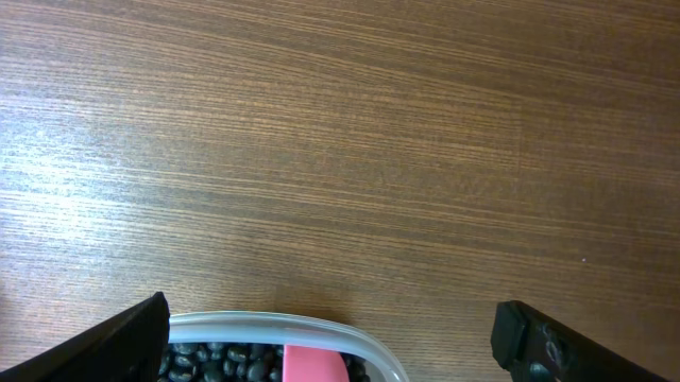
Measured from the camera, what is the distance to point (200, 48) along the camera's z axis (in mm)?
246

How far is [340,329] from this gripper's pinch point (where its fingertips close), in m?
0.08

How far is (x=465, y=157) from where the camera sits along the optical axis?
0.827 feet

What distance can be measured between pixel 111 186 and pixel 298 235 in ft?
0.44

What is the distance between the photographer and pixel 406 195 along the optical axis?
0.811 ft

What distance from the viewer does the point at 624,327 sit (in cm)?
25.0

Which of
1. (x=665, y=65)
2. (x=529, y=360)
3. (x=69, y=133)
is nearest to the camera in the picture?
(x=529, y=360)

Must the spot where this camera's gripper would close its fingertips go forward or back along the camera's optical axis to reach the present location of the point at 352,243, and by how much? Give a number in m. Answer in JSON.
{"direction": "forward", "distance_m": 0.148}

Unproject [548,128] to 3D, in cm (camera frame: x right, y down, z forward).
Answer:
(16.0, -4.6, 25.8)

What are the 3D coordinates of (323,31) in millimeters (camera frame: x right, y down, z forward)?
(-10, -117, 252)

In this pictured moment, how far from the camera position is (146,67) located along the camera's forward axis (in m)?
0.24

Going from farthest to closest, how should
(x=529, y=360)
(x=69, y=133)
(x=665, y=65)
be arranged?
(x=665, y=65) > (x=69, y=133) > (x=529, y=360)

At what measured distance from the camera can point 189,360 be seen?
0.17 m

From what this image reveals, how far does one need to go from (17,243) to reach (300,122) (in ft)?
0.68

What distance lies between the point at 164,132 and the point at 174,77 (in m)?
0.04

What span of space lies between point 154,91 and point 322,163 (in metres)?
0.13

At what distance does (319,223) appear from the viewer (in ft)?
0.79

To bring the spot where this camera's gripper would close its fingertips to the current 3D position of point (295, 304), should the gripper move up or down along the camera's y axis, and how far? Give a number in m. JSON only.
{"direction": "down", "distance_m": 0.044}

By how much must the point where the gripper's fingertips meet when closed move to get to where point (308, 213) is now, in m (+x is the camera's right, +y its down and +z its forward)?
(-0.019, -0.018, 0.147)

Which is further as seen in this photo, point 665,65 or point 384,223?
point 665,65

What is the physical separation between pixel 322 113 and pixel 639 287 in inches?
10.51

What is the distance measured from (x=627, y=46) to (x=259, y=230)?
1.032 ft

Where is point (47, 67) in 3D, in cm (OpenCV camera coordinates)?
(-20.2, -8.6, 23.8)

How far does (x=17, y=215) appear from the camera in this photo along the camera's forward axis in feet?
0.76

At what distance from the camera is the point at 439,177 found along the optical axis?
25.0 centimetres

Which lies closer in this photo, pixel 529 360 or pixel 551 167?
pixel 529 360
